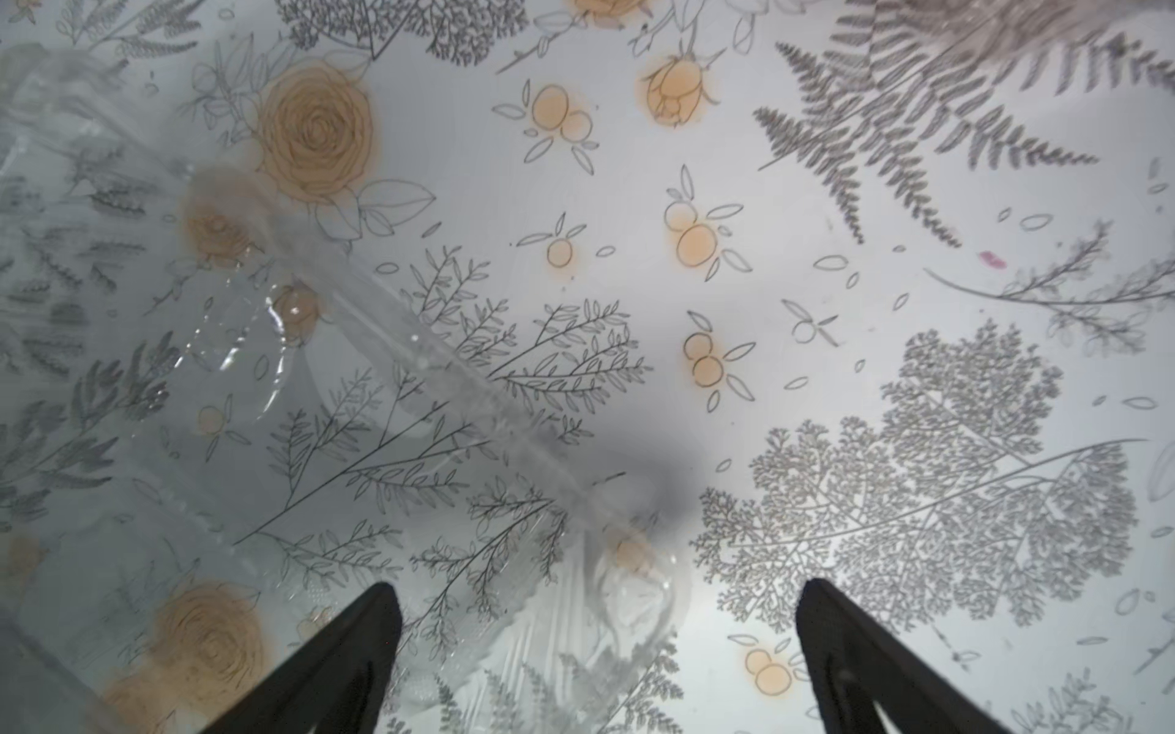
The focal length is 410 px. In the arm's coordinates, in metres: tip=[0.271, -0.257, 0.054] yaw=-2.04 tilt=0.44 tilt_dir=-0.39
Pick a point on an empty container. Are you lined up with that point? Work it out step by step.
Empty container: at (267, 444)
Going straight down, the gripper lands at: (598, 525)
Error right in the image ≈ -0.113 m
Error up in the image ≈ 0.024 m
Image right, in the arm's axes = (cos(yaw), sin(yaw)) = (cos(-2.04), sin(-2.04)) = (-0.452, -0.892)
Image up, in the arm's axes = (-sin(yaw), cos(yaw)) = (0.892, -0.452)
Move = error right × image right + error up × image up = -0.113 × (-0.452, -0.892) + 0.024 × (0.892, -0.452) = (0.072, 0.090) m
Goal = tip + move = (0.271, -0.257) + (0.072, 0.090) = (0.343, -0.167) m
Distance to move = √(0.072² + 0.090²) = 0.115 m
Lined up (within 0.02 m)? 0.115 ≥ 0.02, so no
